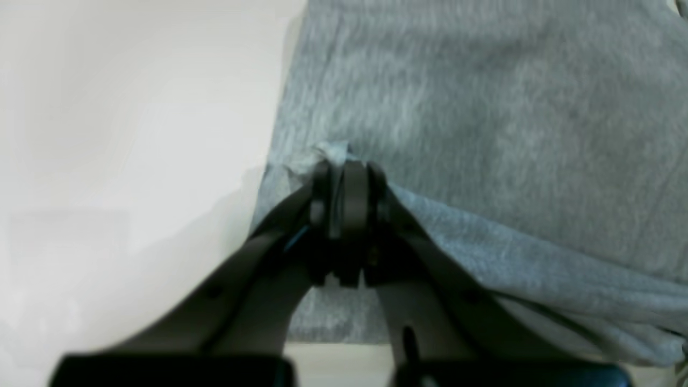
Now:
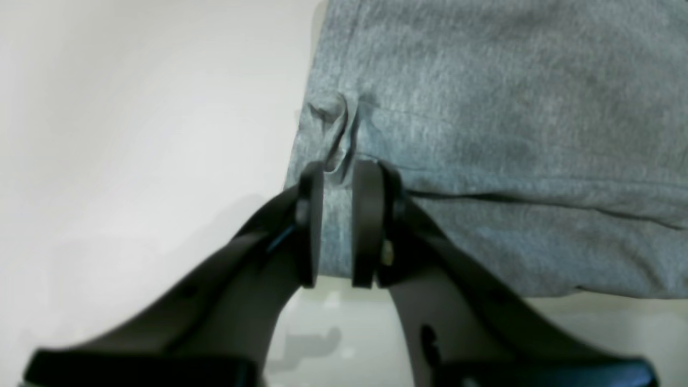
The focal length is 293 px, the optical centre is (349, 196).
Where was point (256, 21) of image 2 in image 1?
[222, 35]
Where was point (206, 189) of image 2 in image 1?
[160, 229]
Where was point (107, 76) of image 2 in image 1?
[40, 94]
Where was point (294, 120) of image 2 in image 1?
[263, 151]
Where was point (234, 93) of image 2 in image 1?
[194, 119]
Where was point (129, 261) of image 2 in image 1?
[70, 312]
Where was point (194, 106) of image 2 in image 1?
[146, 133]
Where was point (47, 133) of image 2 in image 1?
out of view
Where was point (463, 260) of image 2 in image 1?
on the gripper
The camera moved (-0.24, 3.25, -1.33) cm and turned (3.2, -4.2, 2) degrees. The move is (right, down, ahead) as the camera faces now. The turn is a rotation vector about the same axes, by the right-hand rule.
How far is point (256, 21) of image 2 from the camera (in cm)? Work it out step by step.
Match in image 1: (222, 35)
Lens distortion: small
Corrected for the turn = (222, 35) rotated by (-3.2, 4.2, -2) degrees = (245, 64)
Parallax in y = 64 − 21 = 43 px
Pixels from centre = 64 − 196 = -132 px
Depth = (focal length × move down − pixels from centre × move ahead) ÷ parallax = (293 × 3.25 − (-132) × (-1.33)) ÷ 43 = (952.25 − 175.56) ÷ 43 = 776.69 ÷ 43 = 18.1 cm
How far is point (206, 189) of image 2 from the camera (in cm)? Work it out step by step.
Match in image 1: (160, 229)
Lens distortion: small
Corrected for the turn = (160, 229) rotated by (-3.2, 4.2, -2) degrees = (189, 250)
Parallax in y = 250 − 189 = 61 px
Pixels from centre = 250 − 196 = 54 px
Depth = (focal length × move down − pixels from centre × move ahead) ÷ parallax = (293 × 3.25 − 54 × (-1.33)) ÷ 61 = (952.25 − (-71.82)) ÷ 61 = 1024.07 ÷ 61 = 16.8 cm
